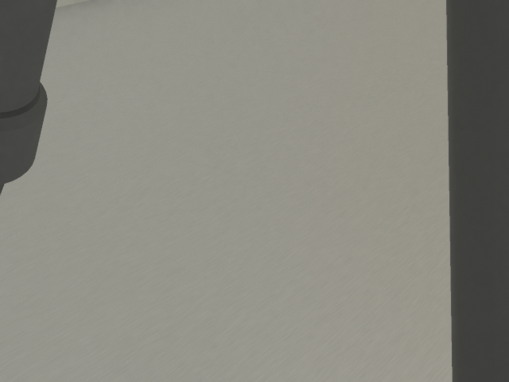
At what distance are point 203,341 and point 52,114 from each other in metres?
0.809

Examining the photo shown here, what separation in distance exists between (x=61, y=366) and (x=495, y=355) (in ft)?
2.054

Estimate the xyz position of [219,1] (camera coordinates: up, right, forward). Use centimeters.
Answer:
(57.2, -10.5, 245.1)

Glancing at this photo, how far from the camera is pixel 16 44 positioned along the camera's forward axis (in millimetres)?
403

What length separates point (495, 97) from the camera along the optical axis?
0.174 m

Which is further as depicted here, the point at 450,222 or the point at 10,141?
the point at 10,141

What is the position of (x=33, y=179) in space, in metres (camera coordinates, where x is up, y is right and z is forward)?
(0.017, -0.326, 1.190)

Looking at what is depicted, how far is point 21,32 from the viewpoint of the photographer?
399mm

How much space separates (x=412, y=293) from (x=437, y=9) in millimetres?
1554

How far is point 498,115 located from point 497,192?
18 millimetres

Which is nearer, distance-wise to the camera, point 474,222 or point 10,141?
point 474,222

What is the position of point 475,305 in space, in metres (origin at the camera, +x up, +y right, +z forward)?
(-0.028, 0.054, 0.199)

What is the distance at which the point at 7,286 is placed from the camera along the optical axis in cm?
90.1

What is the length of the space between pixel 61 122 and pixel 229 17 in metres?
0.911

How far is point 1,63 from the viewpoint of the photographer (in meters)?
0.406

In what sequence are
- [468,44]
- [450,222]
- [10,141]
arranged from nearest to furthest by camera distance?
[468,44], [450,222], [10,141]

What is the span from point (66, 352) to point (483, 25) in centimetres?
67.7

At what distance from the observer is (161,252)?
3.165ft

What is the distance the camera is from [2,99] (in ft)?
1.385

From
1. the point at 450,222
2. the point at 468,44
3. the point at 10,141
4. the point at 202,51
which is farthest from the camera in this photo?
the point at 202,51

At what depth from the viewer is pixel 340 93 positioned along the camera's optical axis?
1.539 meters

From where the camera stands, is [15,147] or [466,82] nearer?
[466,82]

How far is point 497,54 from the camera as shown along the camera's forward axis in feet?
0.560
